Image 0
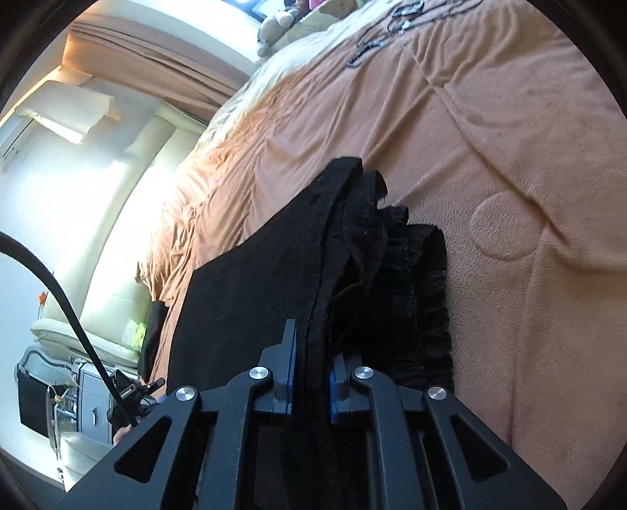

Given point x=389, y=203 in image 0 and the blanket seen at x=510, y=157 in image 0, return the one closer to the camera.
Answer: blanket seen at x=510, y=157 in image 0
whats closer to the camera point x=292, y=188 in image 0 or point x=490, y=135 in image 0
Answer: point x=490, y=135 in image 0
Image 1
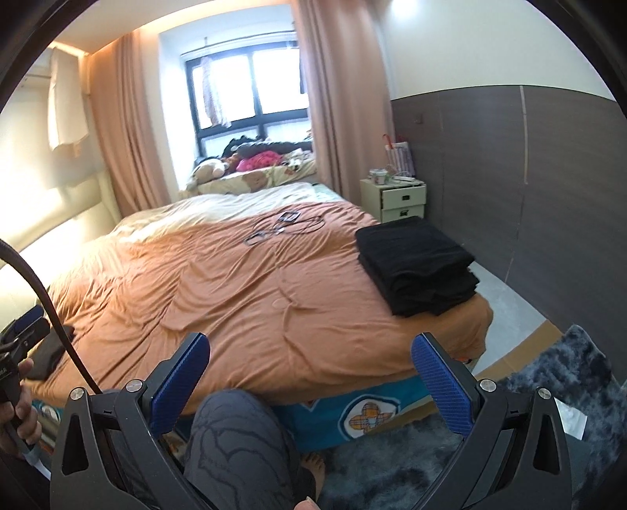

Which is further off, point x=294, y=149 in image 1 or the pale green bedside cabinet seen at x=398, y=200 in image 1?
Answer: point x=294, y=149 in image 1
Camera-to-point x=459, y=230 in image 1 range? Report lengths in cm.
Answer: 149.6
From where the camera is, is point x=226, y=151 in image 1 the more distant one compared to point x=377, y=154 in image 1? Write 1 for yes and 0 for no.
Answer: 1
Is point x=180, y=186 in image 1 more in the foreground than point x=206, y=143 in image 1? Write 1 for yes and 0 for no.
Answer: 1
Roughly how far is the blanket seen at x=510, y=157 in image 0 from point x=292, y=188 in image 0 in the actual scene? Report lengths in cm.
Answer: 26.9
